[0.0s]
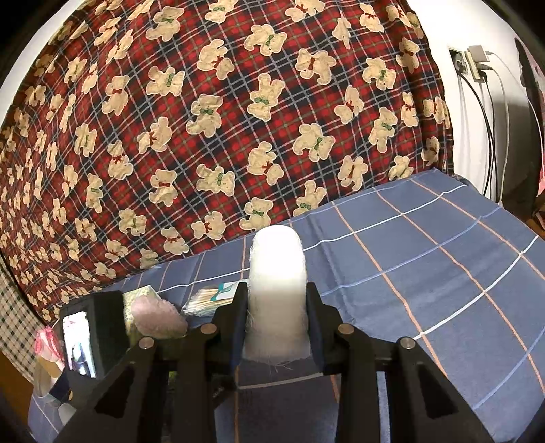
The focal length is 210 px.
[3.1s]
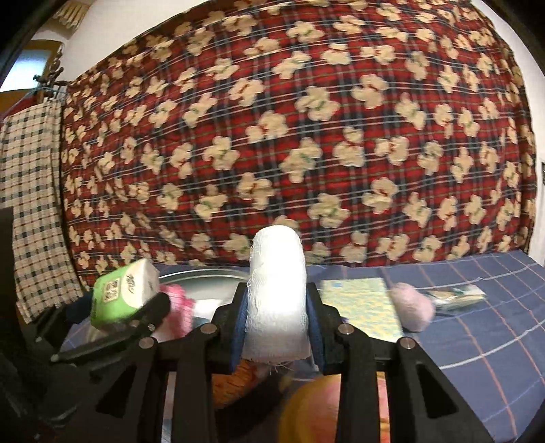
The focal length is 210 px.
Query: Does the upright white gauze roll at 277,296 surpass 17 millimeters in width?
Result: Yes.
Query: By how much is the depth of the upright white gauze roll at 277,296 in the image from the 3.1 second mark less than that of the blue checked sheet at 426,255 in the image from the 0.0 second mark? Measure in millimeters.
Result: 102
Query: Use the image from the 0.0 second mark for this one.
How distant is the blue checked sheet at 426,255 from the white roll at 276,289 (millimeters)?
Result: 208
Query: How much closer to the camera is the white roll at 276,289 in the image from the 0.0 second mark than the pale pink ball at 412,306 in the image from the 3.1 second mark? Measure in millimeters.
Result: 87
